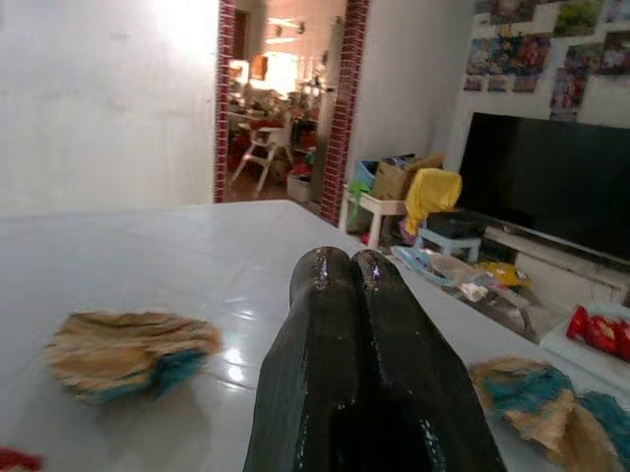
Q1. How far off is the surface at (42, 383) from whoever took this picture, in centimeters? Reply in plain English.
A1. I'd estimate 35.6 cm.

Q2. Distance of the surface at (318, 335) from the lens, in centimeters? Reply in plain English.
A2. Maybe 6.4 cm.

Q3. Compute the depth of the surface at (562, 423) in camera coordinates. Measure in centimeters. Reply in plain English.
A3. It's about 31.1 cm away.

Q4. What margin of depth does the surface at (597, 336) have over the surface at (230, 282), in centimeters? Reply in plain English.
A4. Around 37.7 cm deeper.

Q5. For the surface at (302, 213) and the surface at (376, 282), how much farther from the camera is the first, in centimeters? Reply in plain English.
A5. The gap is 84.7 cm.

